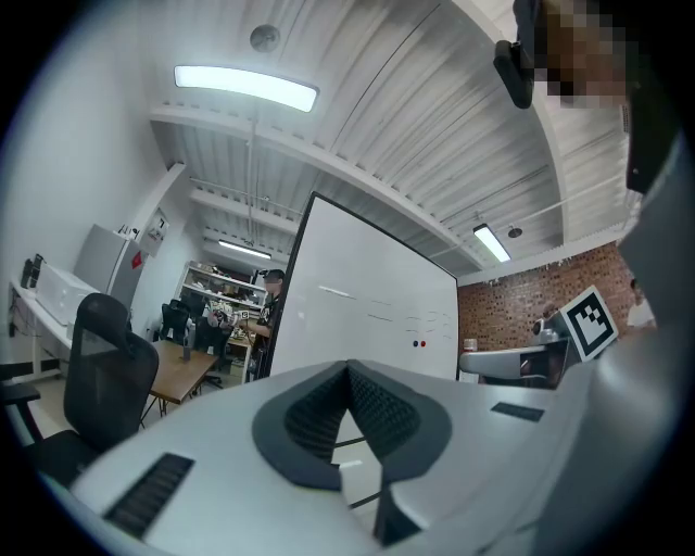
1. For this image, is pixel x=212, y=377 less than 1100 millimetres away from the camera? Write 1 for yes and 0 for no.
0
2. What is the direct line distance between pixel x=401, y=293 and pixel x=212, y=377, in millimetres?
Somewhere around 3199 millimetres.
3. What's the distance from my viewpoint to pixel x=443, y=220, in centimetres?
About 241.6 centimetres.
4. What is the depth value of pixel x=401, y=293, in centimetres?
The camera is 78.7 centimetres from pixel x=401, y=293.
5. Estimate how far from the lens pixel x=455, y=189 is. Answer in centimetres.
About 179.8 centimetres.
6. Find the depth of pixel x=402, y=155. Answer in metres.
About 1.553 metres.
